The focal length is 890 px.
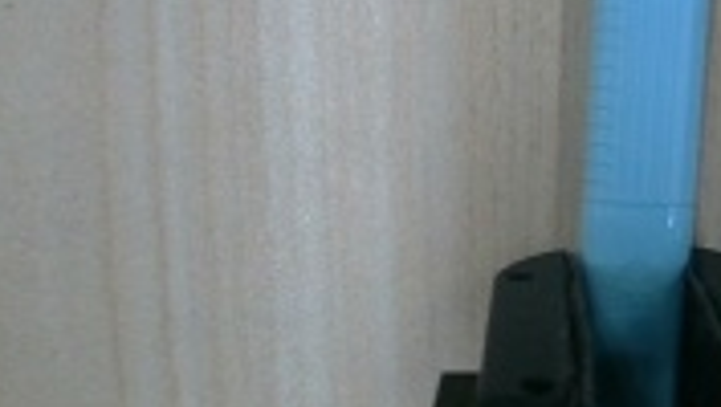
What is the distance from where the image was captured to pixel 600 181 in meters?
0.088

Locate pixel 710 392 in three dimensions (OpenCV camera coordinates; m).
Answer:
(0.032, 0.018, 0.077)

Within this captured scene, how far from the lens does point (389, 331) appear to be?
11.5cm

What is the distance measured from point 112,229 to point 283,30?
0.110 ft

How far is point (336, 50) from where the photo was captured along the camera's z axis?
0.361 ft

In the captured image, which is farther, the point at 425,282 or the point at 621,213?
the point at 425,282

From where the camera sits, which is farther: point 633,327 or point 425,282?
point 425,282

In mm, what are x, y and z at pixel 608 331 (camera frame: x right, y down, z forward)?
(26, 13, 89)

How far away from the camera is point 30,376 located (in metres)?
0.126

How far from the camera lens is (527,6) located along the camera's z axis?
0.342 ft

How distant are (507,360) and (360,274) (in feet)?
0.135

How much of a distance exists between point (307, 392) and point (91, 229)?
0.034m

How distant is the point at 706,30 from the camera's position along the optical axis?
3.64 inches

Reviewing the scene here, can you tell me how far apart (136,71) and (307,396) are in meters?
0.045

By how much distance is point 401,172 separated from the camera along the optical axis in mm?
111

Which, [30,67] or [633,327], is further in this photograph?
[30,67]

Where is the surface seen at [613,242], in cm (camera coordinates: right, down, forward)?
(2.6, 0.4, 8.8)

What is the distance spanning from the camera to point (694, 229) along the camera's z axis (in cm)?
8.9

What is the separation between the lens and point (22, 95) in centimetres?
11.9

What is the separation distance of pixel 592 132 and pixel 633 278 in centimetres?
1.7
